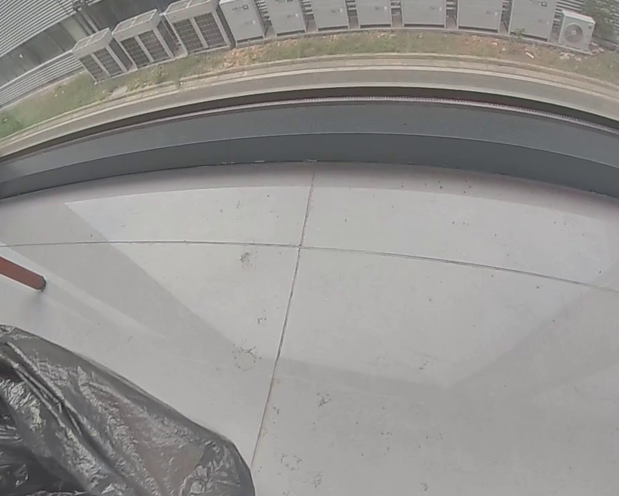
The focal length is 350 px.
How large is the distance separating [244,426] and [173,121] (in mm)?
477

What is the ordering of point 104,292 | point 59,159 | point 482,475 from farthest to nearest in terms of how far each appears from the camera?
1. point 59,159
2. point 104,292
3. point 482,475

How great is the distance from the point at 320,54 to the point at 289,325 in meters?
0.359

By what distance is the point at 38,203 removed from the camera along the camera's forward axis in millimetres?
613

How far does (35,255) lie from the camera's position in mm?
540

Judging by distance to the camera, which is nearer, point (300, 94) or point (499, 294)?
point (499, 294)

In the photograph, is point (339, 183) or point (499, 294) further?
point (339, 183)

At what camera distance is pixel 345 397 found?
14.05 inches

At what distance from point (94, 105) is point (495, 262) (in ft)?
2.158

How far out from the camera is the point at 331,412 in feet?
1.148

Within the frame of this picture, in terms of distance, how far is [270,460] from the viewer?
329mm

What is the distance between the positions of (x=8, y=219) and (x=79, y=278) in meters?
0.346

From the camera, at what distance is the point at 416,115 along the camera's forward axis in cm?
47.4

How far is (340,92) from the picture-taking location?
1.672 ft

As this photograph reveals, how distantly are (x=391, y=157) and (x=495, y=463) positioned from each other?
380 mm

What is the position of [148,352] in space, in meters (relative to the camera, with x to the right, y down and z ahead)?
(-0.208, 0.131, 0.410)

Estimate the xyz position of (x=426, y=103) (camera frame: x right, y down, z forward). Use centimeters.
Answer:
(16.0, -19.3, 48.2)

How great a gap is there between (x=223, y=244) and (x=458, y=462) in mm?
383

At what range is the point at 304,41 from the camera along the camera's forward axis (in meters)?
0.461

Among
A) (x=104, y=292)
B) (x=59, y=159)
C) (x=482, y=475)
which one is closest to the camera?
(x=482, y=475)

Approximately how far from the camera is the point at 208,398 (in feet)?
1.216

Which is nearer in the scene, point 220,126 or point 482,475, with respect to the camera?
point 482,475

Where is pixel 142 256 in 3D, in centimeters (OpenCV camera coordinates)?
(-24.6, 0.4, 48.9)
